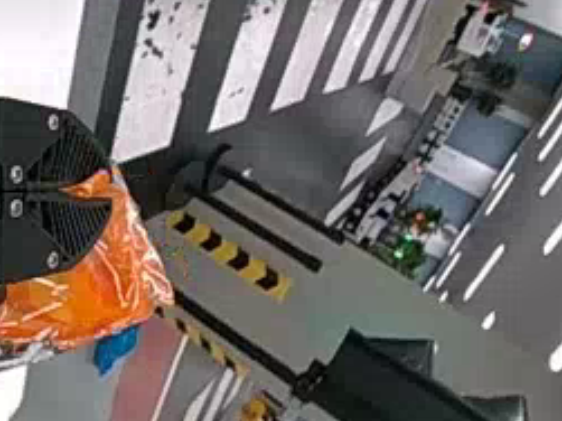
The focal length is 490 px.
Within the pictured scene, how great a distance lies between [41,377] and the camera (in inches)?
97.63

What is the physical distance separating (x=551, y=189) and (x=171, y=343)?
6154 millimetres

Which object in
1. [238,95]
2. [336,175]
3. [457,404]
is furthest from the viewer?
[336,175]

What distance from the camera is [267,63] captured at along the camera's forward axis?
2.789 meters

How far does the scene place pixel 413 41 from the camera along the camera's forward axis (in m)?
6.070

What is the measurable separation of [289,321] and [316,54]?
189.3 cm

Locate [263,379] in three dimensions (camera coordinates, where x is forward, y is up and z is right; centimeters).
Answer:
(276.3, -94.8, -10.3)

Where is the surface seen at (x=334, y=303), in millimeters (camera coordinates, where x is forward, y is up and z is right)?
(2599, -489, 281)

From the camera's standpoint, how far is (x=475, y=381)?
8.105 feet

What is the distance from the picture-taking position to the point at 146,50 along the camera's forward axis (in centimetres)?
181.0

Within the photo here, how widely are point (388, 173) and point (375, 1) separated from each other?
790.0 centimetres

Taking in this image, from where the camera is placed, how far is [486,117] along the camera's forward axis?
1313.3cm

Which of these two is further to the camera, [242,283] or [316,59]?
[316,59]

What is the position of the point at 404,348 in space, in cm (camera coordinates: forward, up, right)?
(181.2, -50.3, 44.9)

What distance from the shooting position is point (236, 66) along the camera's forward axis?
2.494m

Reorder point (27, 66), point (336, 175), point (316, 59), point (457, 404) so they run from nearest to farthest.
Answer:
1. point (27, 66)
2. point (457, 404)
3. point (316, 59)
4. point (336, 175)

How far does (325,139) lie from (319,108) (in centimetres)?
77.0

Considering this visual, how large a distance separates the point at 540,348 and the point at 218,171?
3416 millimetres

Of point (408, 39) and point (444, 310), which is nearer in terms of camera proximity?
point (444, 310)

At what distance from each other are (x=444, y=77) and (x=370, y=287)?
224.44 inches

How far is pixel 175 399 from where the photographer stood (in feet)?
17.159

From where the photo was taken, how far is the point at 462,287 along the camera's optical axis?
9.335 meters
